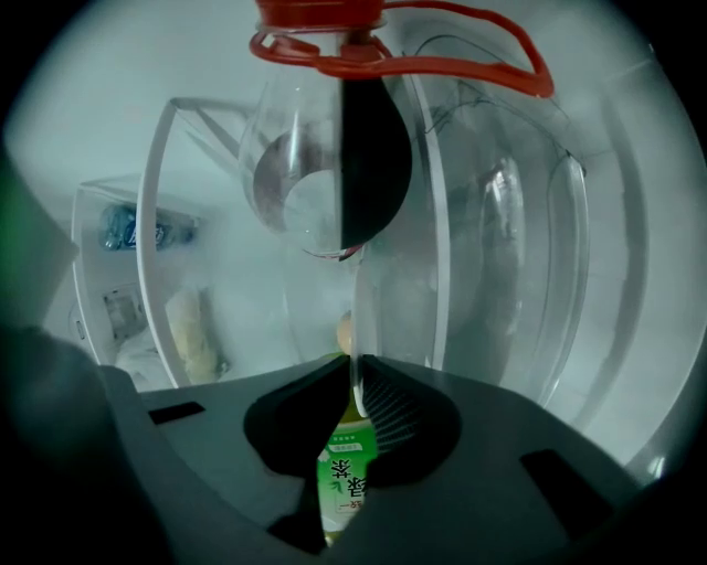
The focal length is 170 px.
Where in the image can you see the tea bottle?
[348,476]

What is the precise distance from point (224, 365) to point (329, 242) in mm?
478

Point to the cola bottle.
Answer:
(333, 167)

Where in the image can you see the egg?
[345,332]

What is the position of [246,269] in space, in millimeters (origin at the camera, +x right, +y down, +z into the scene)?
(-239, -20, 334)

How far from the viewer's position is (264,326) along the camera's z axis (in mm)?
357

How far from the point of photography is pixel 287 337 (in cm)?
36.7

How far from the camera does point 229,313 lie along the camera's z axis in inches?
13.39

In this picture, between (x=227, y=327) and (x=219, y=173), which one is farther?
(x=227, y=327)

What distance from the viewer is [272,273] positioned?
1.125 ft

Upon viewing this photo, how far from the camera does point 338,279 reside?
35.2 centimetres

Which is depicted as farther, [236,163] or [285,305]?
[285,305]

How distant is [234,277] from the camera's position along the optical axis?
332 millimetres

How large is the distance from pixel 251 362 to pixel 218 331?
114 millimetres

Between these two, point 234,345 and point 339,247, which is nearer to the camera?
point 339,247

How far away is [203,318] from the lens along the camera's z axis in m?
0.302

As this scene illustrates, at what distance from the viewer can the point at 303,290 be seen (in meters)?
0.354

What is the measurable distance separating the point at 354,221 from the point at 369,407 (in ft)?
0.378

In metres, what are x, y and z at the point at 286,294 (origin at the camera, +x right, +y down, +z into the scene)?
(-0.150, 0.034, 0.354)

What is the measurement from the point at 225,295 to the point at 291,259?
0.602 feet
